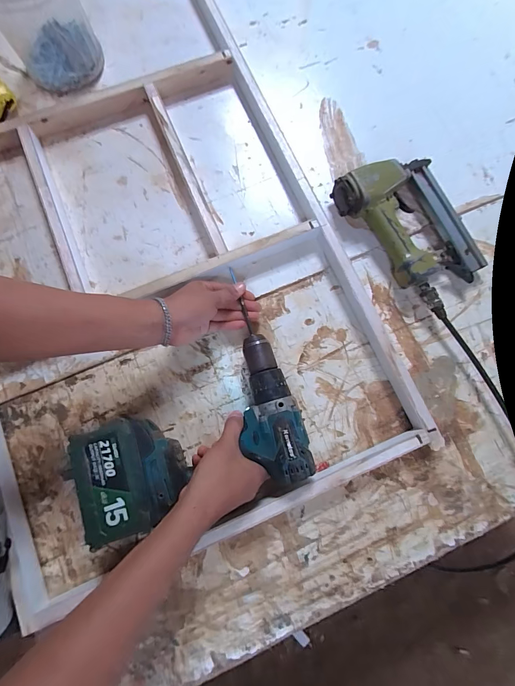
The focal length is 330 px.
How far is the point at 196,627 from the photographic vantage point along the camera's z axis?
1.391 ft

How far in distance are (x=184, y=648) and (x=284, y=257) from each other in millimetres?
561

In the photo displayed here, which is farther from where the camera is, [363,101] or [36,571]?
[363,101]

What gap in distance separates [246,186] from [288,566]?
589 mm

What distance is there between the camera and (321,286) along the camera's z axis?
525 mm

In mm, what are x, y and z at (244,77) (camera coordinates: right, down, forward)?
(-22, -453, 556)

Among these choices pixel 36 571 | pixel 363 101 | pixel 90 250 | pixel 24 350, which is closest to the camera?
pixel 24 350

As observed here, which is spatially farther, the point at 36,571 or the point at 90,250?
the point at 90,250

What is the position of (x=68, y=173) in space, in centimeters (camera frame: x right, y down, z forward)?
(-32.7, -29.3, 56.4)

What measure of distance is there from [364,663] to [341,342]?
135.3 cm

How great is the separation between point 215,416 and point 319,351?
0.184 metres

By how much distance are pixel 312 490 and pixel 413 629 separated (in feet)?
4.222

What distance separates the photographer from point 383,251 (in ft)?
1.742

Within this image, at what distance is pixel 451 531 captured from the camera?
453mm

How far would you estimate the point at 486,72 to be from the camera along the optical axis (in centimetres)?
62.0

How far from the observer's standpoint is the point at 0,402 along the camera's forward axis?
0.479 metres

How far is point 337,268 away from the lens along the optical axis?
523mm

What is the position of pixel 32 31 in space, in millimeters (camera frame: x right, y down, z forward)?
(-387, -538, 563)

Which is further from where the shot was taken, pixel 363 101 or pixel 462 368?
pixel 363 101

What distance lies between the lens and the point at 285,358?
49.8 centimetres

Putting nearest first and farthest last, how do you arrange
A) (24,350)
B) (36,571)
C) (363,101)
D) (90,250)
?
1. (24,350)
2. (36,571)
3. (90,250)
4. (363,101)

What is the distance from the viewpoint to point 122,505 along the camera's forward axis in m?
0.375

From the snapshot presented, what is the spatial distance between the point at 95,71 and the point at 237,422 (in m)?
0.710
